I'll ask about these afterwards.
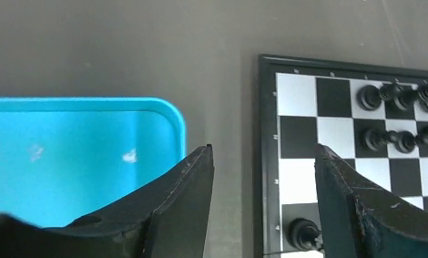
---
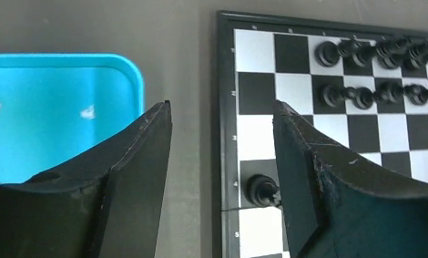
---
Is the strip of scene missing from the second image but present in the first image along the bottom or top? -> top
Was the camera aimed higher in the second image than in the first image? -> no
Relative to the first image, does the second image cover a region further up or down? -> down
